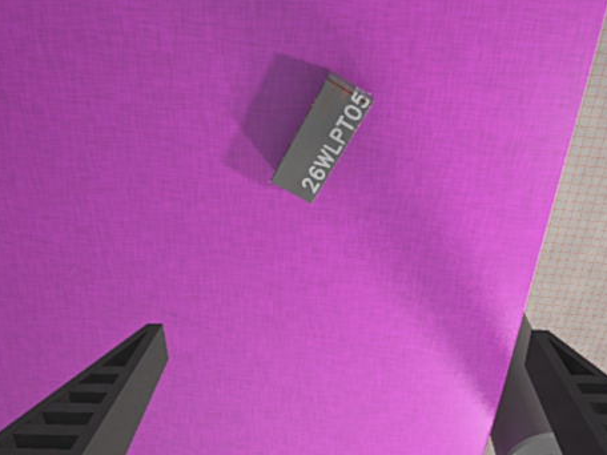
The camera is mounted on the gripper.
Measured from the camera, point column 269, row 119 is 40 cm away.
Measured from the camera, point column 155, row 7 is 38 cm away.
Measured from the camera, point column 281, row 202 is 43 cm away.
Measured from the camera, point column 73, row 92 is 41 cm away.
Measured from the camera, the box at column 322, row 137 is 38 cm away.
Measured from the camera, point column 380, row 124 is 40 cm away.
